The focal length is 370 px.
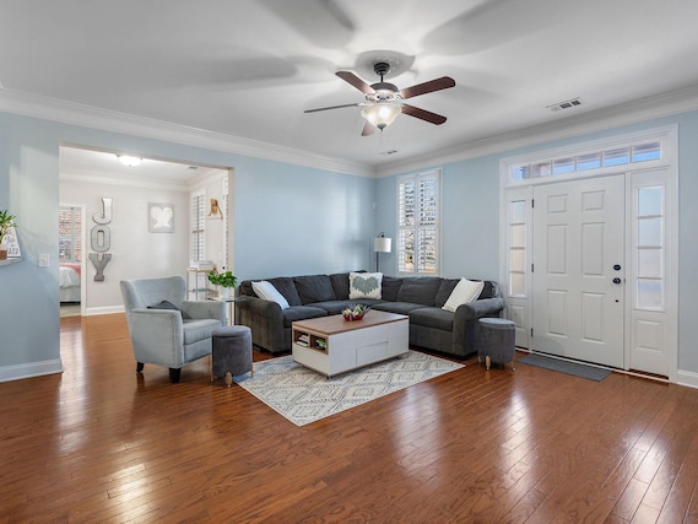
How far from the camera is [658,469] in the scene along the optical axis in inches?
88.6

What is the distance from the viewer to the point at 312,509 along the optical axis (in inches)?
73.5

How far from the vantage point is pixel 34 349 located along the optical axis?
375 cm

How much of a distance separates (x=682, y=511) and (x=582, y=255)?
2948 millimetres

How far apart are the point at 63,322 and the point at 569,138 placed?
329 inches

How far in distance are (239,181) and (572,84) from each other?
401 cm

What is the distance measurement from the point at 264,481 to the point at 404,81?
3309mm

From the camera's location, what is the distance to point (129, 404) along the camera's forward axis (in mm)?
3099

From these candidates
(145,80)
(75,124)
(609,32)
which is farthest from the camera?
(75,124)

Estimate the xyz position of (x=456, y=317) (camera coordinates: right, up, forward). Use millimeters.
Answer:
(1264, -649, 4387)

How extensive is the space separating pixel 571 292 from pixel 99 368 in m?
5.40

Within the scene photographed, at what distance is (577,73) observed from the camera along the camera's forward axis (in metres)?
3.23

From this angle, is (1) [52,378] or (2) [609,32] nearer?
(2) [609,32]

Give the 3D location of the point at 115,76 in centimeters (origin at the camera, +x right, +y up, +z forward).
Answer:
(-205, 162, 323)

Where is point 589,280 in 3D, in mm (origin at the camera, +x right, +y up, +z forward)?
(2740, -211, 4289)

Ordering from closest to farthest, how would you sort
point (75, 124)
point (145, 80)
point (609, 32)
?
1. point (609, 32)
2. point (145, 80)
3. point (75, 124)

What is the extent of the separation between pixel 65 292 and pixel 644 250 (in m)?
10.0

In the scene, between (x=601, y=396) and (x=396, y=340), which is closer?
(x=601, y=396)

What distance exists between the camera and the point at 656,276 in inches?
151

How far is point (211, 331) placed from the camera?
392 cm

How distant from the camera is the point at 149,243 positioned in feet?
26.4

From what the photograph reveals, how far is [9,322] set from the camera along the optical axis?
3.62 meters

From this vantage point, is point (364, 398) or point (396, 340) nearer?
point (364, 398)
